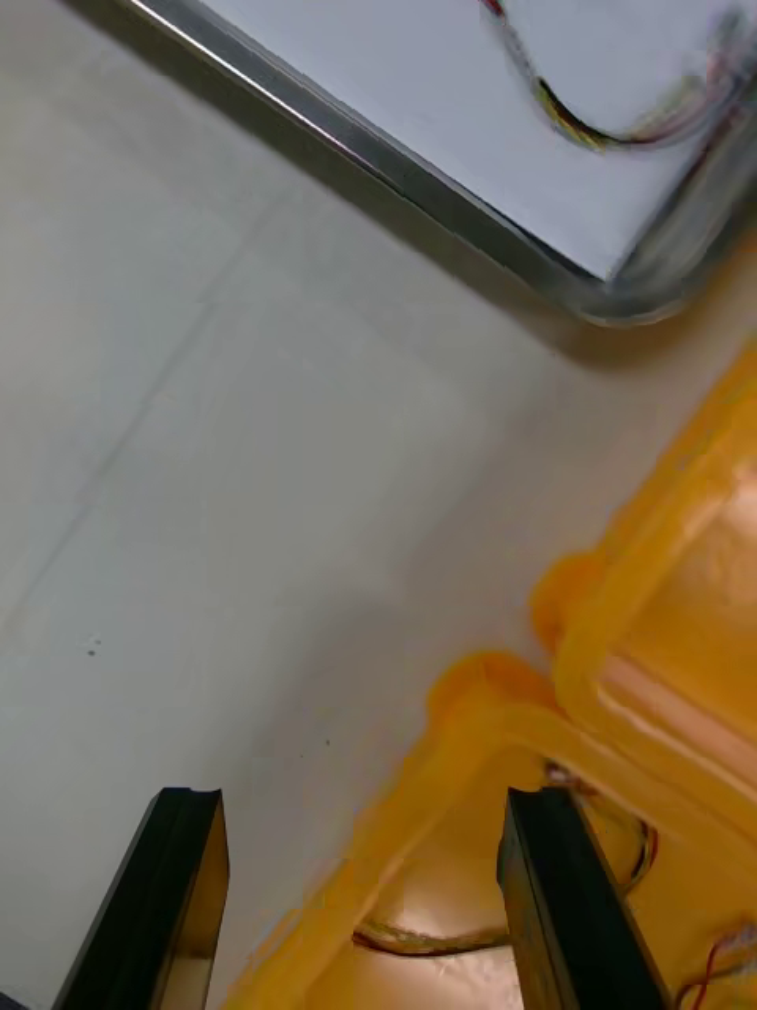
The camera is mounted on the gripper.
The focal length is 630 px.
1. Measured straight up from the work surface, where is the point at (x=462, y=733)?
65 mm
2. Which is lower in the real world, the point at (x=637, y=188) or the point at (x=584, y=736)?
the point at (x=637, y=188)
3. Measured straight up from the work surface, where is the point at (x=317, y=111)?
15 mm
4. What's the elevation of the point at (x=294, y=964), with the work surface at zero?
62 mm
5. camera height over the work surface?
262 mm
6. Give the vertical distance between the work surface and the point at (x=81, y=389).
0 mm
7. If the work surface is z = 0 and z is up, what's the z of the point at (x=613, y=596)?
65 mm
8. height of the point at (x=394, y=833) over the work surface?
64 mm
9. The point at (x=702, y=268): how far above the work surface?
17 mm
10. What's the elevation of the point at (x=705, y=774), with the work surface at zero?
65 mm
